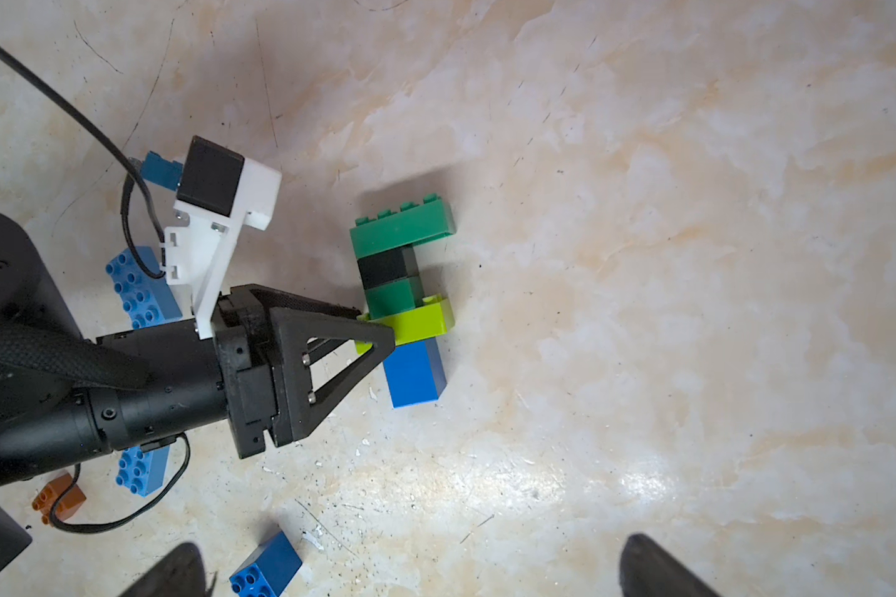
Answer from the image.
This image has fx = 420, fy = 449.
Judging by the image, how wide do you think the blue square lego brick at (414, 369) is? 37 millimeters
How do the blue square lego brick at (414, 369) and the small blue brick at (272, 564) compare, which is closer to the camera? the blue square lego brick
